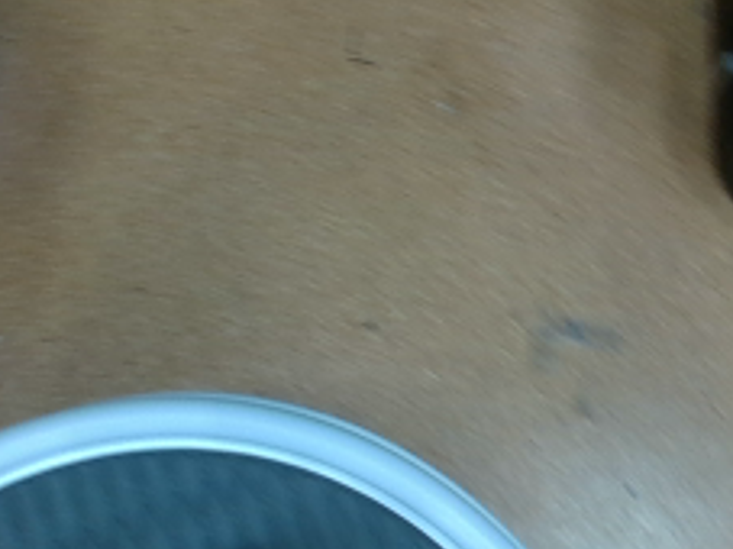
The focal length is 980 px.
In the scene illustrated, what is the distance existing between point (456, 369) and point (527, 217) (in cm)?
9.0

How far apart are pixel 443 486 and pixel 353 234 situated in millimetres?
229

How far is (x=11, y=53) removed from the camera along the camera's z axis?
0.545 m

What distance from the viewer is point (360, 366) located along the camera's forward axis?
50.5cm

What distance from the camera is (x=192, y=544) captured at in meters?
0.320

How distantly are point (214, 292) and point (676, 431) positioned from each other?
0.803 feet

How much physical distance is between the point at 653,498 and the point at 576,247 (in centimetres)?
13.2

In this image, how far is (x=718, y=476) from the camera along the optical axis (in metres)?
0.492

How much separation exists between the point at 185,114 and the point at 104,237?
0.260 feet

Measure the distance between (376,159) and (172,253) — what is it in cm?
11.9

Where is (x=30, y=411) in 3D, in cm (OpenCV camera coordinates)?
(-16.8, 6.8, 50.1)

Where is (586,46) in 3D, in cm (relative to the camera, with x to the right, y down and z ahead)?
(12.2, -12.6, 54.4)

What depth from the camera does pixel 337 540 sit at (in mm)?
317

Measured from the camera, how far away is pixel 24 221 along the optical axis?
1.719ft

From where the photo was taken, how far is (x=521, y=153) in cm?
53.1

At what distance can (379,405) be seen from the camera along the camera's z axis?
1.643 ft

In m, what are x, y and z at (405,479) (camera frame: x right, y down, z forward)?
(0.012, 0.064, 0.311)

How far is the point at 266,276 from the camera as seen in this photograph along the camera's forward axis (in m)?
0.517
